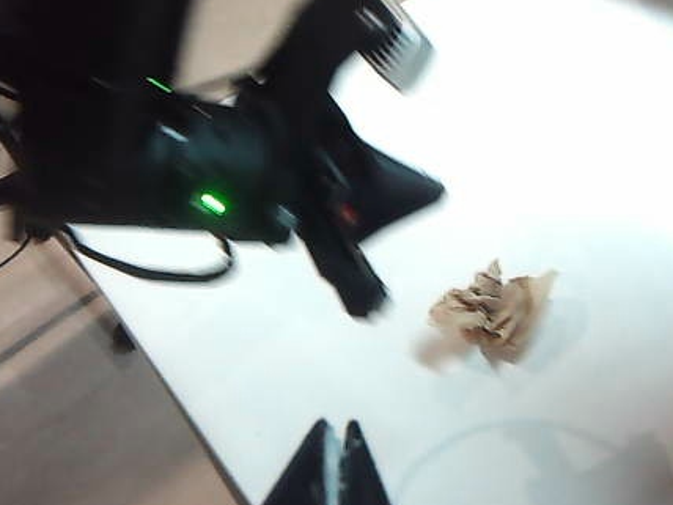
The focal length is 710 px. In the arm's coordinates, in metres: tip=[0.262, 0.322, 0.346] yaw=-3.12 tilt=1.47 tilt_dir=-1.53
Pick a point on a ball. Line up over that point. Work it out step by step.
Ball: at (492, 313)
Where the gripper would land: below the picture
Offset right in the picture ≈ 0.014 m
Offset up in the picture ≈ 0.257 m
Picture right, in the arm's axes = (cos(yaw), sin(yaw)) = (cos(-3.12), sin(-3.12)) = (-1.000, -0.022)
Picture up, in the arm's axes = (-sin(yaw), cos(yaw)) = (0.022, -1.000)
Move = offset right · picture right + offset up · picture up = 0.014 · (-1.000, -0.022) + 0.257 · (0.022, -1.000) = (-0.008, -0.257) m
New position = tip + move = (0.262, 0.322) + (-0.008, -0.257) = (0.254, 0.065) m
Length of the move = √((-0.008)² + (-0.257)²) = 0.257 m
Already lined up (within 0.02 m)? 0.257 ≥ 0.02, so no
